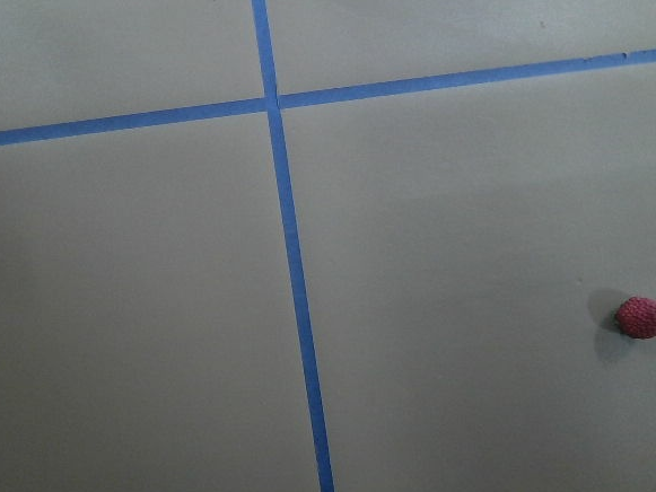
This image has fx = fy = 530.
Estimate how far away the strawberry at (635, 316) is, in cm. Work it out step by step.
Actual span ~ 3.0 cm
Edge pixels: (635, 297), (635, 337)
Span in pixels = 337 - 297 = 40 px
Depth = focal length * actual span / span in pixels = 530 * 3.0 / 40 = 39.8 cm
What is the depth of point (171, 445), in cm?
37.9
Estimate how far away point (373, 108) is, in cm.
38.6
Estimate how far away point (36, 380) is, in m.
0.38
